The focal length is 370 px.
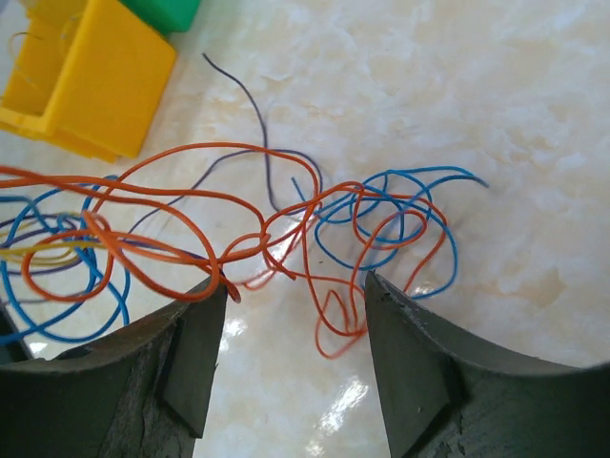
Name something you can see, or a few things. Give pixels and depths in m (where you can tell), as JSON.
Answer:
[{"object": "yellow bin", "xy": [91, 77], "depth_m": 0.262}, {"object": "cables", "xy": [286, 220]}]

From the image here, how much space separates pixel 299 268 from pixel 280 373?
65 millimetres

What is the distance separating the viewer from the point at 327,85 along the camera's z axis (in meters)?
0.255

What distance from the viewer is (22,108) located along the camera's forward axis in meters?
0.359

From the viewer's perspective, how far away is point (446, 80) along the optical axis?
0.221 m

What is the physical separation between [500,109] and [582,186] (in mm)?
58

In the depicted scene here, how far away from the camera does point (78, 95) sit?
25.8 centimetres

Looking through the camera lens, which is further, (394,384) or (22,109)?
(22,109)

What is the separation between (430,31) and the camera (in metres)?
0.232

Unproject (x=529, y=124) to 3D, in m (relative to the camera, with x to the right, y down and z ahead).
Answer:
(0.120, -0.057, 0.197)

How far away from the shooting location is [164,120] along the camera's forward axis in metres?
0.315

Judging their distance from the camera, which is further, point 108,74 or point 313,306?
point 108,74

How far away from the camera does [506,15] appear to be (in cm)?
21.4

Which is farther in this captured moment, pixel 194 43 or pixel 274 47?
pixel 194 43

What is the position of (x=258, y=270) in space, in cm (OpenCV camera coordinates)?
(-3.1, 2.5, 24.8)

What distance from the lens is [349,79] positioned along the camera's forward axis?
248mm

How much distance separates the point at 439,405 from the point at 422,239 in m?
0.145

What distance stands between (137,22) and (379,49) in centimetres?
18.4
